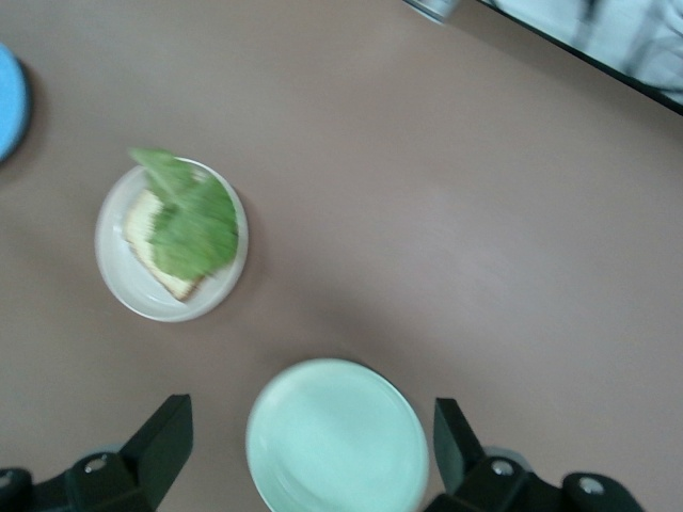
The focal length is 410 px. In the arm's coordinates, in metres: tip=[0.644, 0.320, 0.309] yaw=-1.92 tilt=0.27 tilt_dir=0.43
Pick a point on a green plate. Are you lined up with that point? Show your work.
Green plate: at (337, 445)
Where the gripper would land: (384, 329)
Gap right in the image ~ -0.054 m
Gap up in the image ~ -0.132 m
Image right, in the arm's axes = (cos(yaw), sin(yaw)) = (cos(-1.92), sin(-1.92)) = (-0.342, -0.940)
Image up, in the arm's axes = (-sin(yaw), cos(yaw)) = (0.940, -0.342)
Move = gap right * image right + gap up * image up = -0.054 * (-0.342, -0.940) + (-0.132) * (0.940, -0.342) = (-0.106, 0.096) m
New position = tip + move = (0.644, 0.320) + (-0.106, 0.096) = (0.538, 0.416) m
Length of the move = sqrt((-0.106)**2 + 0.096**2) = 0.143 m
Lined up (within 0.02 m)? 0.143 >= 0.02, so no
